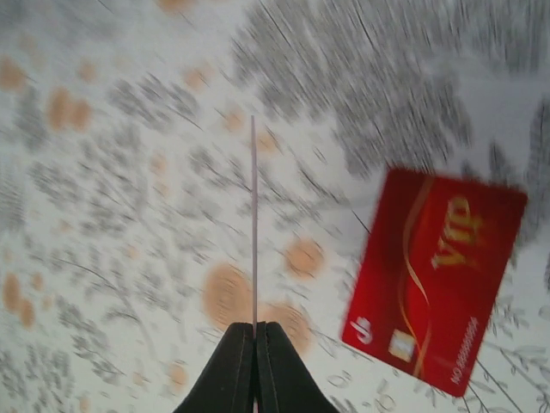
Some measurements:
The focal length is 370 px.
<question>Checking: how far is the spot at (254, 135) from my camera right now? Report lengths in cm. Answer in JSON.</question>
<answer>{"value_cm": 21.0}</answer>
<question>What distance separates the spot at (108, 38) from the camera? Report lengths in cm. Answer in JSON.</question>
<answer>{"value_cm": 29.5}</answer>
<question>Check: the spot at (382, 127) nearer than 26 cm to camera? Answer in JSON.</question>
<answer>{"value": true}</answer>
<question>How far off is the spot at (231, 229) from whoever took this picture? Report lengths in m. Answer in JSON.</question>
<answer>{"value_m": 0.214}</answer>
